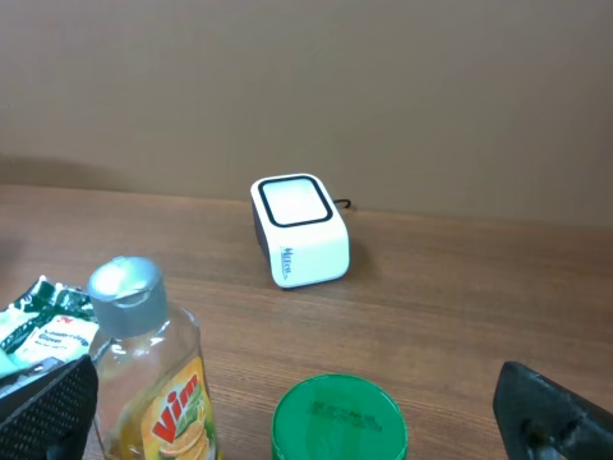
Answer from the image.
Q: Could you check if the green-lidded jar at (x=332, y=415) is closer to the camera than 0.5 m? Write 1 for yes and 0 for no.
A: 1
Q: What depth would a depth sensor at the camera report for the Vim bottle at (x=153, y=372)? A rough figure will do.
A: 0.19 m, roughly.
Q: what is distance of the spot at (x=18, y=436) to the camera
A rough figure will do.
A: Around 0.07 m.
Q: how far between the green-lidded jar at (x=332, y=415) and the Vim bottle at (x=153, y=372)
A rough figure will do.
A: roughly 0.09 m
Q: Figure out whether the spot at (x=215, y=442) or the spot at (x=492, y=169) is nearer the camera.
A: I'd say the spot at (x=215, y=442).
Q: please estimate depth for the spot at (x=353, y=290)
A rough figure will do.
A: The depth is 0.45 m.
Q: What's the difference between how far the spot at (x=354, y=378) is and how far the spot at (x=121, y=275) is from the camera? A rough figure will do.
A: Close to 0.05 m.
